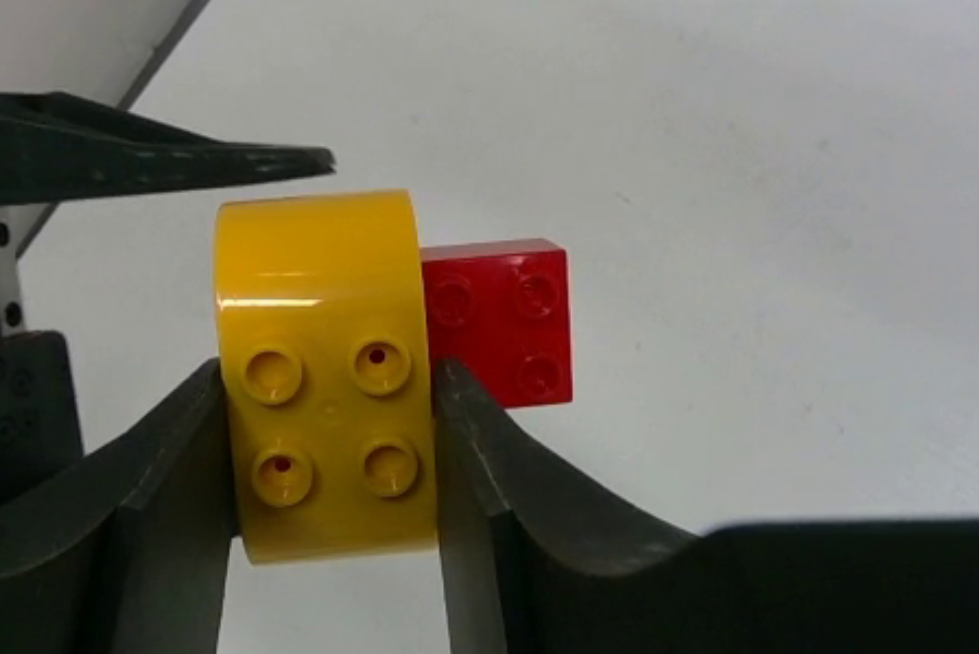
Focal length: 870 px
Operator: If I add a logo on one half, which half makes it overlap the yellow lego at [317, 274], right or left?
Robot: left
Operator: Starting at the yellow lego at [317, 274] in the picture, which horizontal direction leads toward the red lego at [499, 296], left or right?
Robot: right
